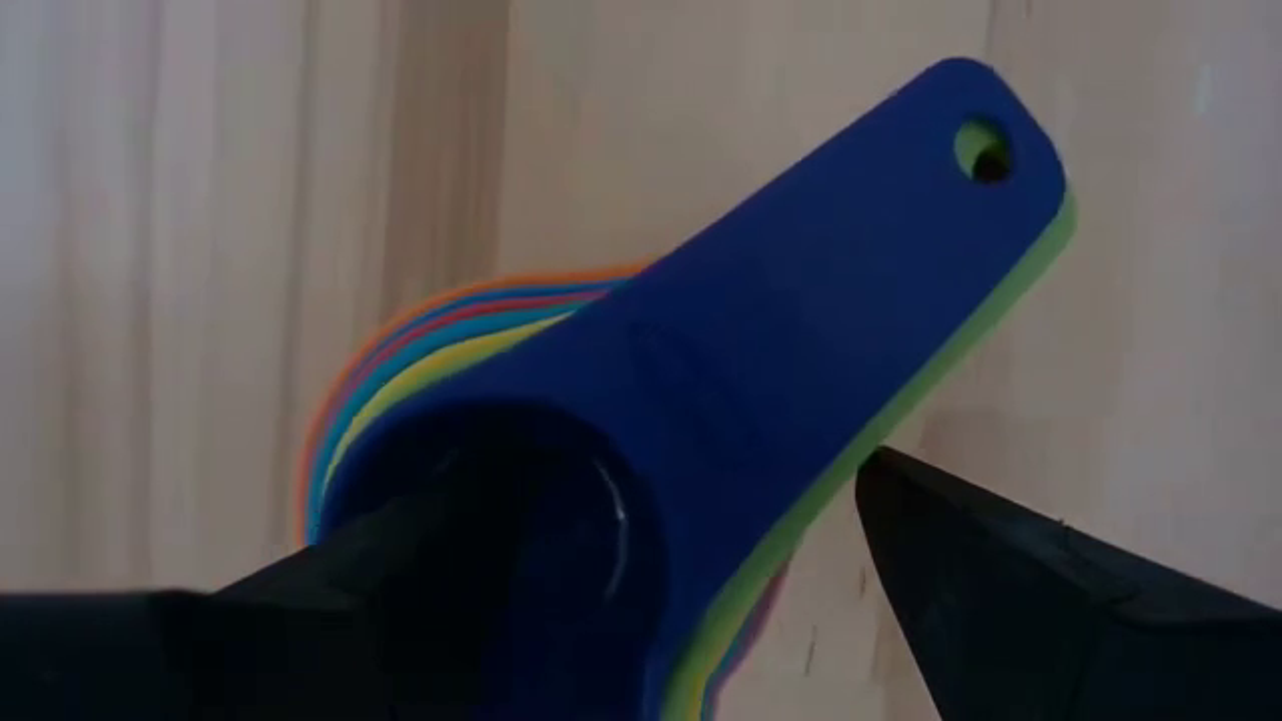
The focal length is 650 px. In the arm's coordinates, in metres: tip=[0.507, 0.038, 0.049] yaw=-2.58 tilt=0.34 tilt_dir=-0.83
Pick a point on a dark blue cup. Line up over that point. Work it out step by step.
Dark blue cup: pixel (802, 361)
Spot straight below the gripper: (705, 479)
Offset right in the picture ≈ 0.012 m
Offset up in the picture ≈ 0.019 m
Picture right, in the arm's axes = (cos(yaw), sin(yaw)) = (cos(-2.58), sin(-2.58)) = (-0.846, -0.533)
Picture up, in the arm's axes = (-sin(yaw), cos(yaw)) = (0.533, -0.846)
Move = offset right × picture right + offset up × picture up = 0.012 × (-0.846, -0.533) + 0.019 × (0.533, -0.846) = (0.000, -0.022) m
Goal = tip + move = (0.507, 0.038) + (0.000, -0.022) = (0.507, 0.016) m
Length of the move = √(0.000² + (-0.022)²) = 0.022 m
Lined up to begin with (within 0.02 m)? 0.022 ≥ 0.02, so no
